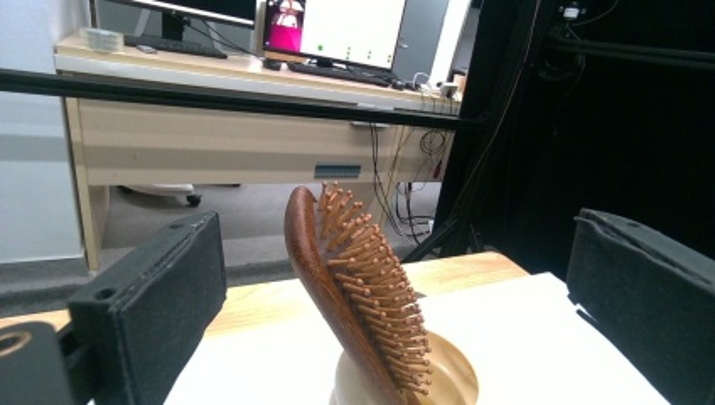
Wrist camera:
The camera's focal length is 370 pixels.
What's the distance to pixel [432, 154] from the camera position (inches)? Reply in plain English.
Pixel [432, 154] is at a depth of 68.5 inches.

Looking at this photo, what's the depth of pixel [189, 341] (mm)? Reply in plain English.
The depth of pixel [189, 341] is 75 millimetres.

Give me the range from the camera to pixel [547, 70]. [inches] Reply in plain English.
The range from the camera to pixel [547, 70] is 52.0 inches.

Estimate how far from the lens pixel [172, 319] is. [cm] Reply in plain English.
Pixel [172, 319] sits 6.9 centimetres from the camera.

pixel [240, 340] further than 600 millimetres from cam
Nope

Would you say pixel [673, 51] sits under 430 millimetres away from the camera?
Nope

